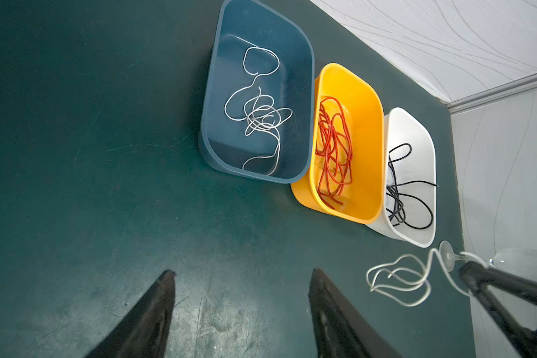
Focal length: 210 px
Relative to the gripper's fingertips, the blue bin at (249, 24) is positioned one centimetre to the right, thirteen centimetres up and thirty-three centimetres forward.
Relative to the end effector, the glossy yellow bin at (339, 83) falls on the right.
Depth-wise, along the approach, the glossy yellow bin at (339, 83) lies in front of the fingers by thirty-five centimetres.
